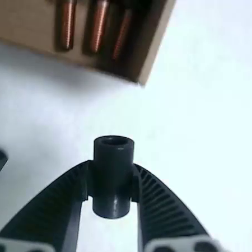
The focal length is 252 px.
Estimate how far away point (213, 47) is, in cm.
17.2
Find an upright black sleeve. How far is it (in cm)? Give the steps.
Pixel: (113, 150)
Opposite edges: (107, 217), (116, 135)
Size in pixels = √((116 − 107)² + (217 − 135)²) = 82 px
Actual size ≈ 4.2 cm
Depth = focal length × actual size / size in pixels = 252 × 4.2 / 82 = 12.9 cm
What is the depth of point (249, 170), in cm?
19.4
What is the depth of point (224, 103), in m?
0.18
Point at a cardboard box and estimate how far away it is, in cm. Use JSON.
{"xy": [21, 23], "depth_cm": 16.3}
